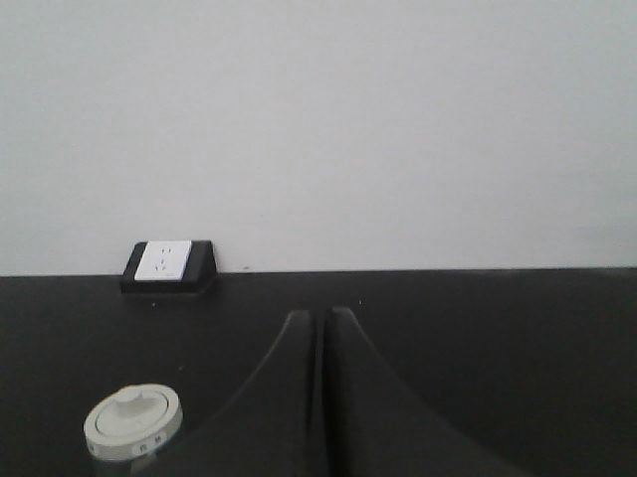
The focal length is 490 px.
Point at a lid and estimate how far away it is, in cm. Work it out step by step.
Pixel: (137, 417)
Opposite edges: (120, 389), (144, 454)
Size in pixels = √((144 - 120)² + (454 - 389)²) = 69 px
True size ≈ 6.0 cm
Depth = focal length · true size / size in pixels = 490 · 6.0 / 69 = 42.6 cm
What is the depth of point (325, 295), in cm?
80.9
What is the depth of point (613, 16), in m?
0.720
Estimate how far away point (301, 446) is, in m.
0.065
